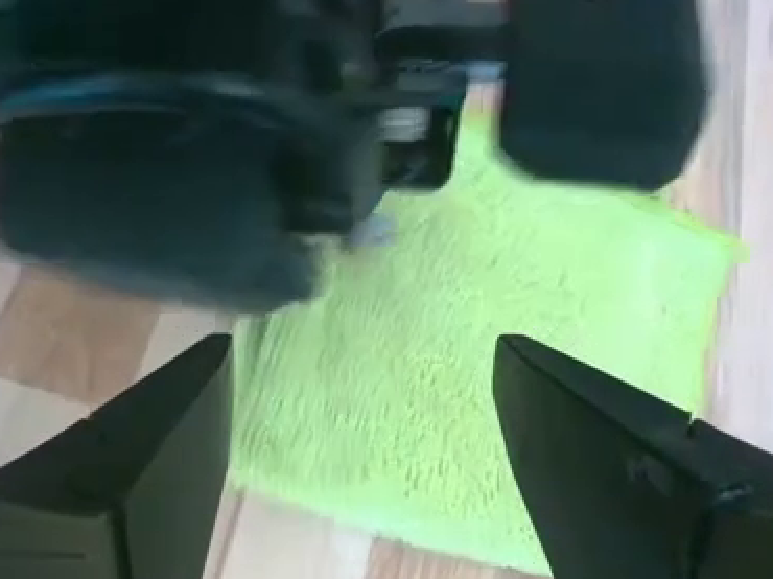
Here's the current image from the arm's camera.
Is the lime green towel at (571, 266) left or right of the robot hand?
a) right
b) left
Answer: a
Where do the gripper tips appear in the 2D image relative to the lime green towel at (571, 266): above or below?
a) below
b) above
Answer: a
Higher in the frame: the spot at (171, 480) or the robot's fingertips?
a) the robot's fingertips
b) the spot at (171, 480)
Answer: a
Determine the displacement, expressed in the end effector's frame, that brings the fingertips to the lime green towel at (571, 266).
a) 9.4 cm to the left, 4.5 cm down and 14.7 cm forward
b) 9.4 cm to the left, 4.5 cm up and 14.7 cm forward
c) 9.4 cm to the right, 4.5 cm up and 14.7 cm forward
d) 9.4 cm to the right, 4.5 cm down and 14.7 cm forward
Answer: d
